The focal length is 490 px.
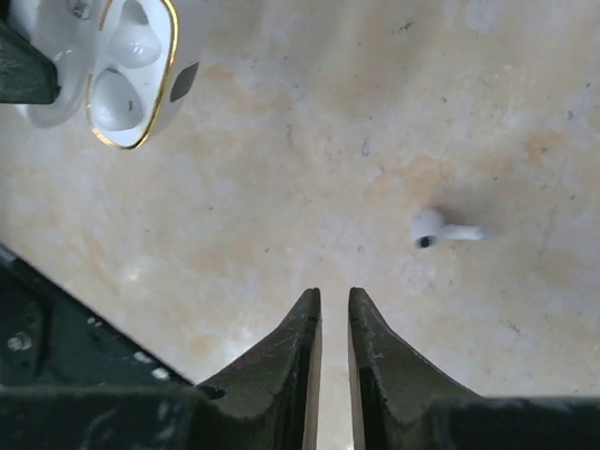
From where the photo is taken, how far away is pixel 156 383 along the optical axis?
0.319 meters

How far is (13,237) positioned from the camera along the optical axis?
0.364 metres

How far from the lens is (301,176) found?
0.234 metres

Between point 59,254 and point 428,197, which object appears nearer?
point 428,197

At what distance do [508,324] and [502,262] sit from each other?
2.7 cm

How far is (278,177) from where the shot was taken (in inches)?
9.48

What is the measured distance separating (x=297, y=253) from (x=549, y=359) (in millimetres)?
125

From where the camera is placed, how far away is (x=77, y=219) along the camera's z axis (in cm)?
32.4

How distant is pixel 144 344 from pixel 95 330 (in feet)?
0.139

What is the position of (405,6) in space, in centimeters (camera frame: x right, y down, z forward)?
(4.3, -8.9, 19.2)

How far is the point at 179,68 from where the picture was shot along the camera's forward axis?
0.155m

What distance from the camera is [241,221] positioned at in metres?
0.258

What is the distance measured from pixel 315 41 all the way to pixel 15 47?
0.400 ft

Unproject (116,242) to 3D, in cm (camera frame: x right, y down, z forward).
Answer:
(-11.2, 1.1, 31.0)

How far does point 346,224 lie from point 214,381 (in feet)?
0.500

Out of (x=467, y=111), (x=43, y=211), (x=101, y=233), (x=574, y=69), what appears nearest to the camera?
(x=574, y=69)

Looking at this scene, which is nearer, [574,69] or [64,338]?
[574,69]

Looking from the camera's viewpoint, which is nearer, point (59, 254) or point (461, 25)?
point (461, 25)

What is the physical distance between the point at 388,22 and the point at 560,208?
102 millimetres

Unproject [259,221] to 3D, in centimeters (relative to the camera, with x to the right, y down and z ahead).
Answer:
(-2.0, -0.2, 25.2)

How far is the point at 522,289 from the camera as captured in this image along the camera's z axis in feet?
0.631

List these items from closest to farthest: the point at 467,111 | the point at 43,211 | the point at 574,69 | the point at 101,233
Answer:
the point at 574,69 → the point at 467,111 → the point at 101,233 → the point at 43,211

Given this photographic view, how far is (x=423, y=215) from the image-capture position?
20.7 centimetres
